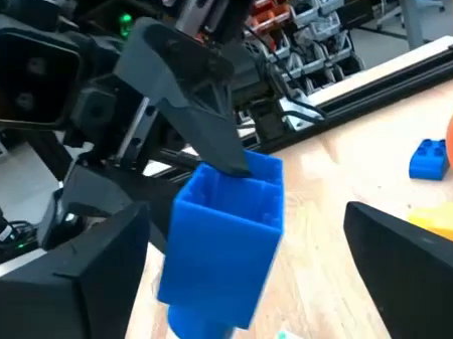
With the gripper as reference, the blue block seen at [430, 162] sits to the right.
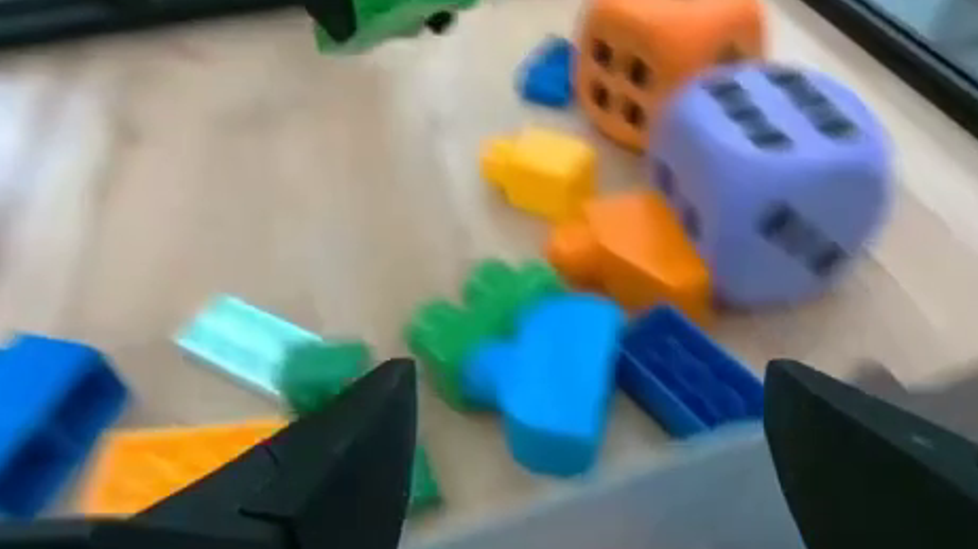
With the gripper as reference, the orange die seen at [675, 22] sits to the right.
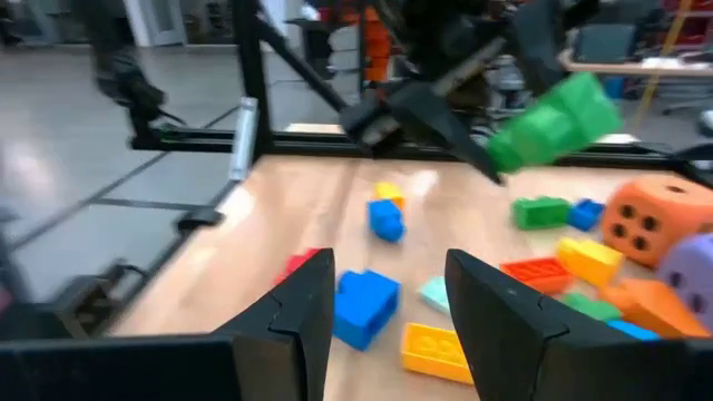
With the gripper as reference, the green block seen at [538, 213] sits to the right.
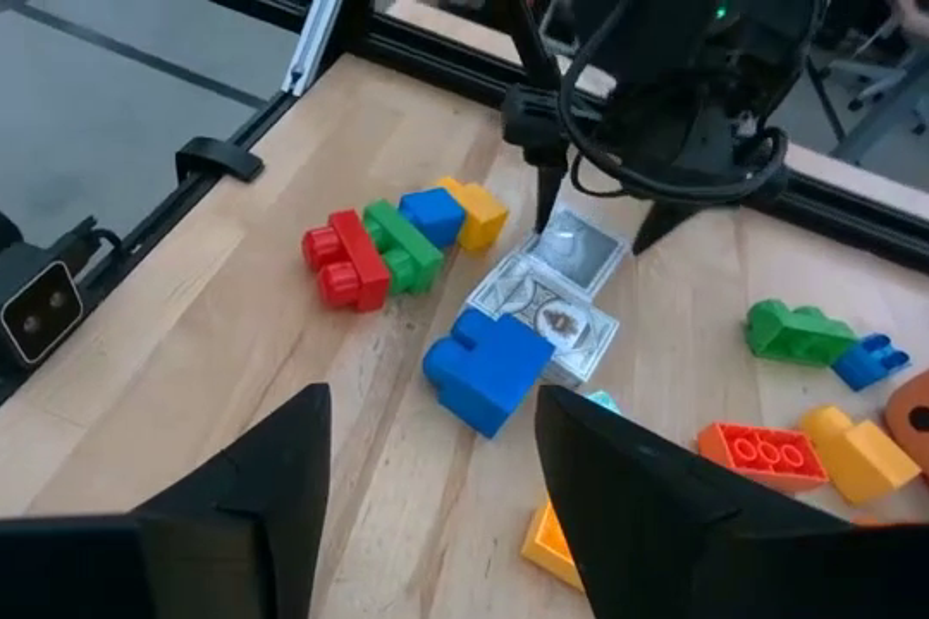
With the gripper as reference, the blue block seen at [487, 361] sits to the right.
